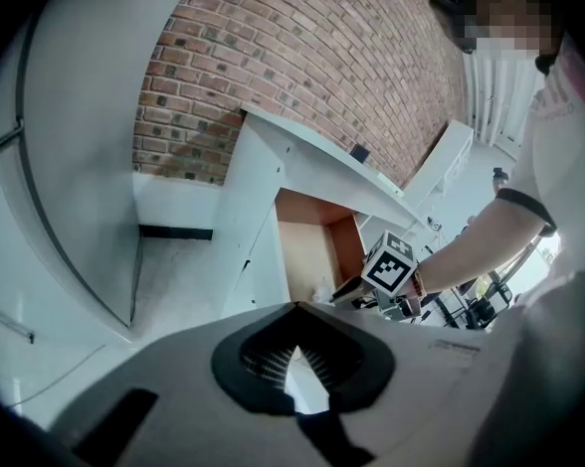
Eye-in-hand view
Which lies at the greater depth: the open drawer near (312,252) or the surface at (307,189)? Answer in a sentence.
That would be the open drawer near (312,252).

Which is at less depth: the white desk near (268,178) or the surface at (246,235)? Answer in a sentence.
The nearer one is the white desk near (268,178).

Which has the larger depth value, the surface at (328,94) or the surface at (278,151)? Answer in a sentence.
The surface at (328,94) is farther.

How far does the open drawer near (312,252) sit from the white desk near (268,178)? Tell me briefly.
About 266 mm.

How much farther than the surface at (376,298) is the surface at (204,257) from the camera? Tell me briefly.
Looks like 511 mm.

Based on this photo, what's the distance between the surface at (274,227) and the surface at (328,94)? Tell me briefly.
About 769 mm.

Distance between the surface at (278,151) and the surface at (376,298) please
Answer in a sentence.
They're about 297 mm apart.

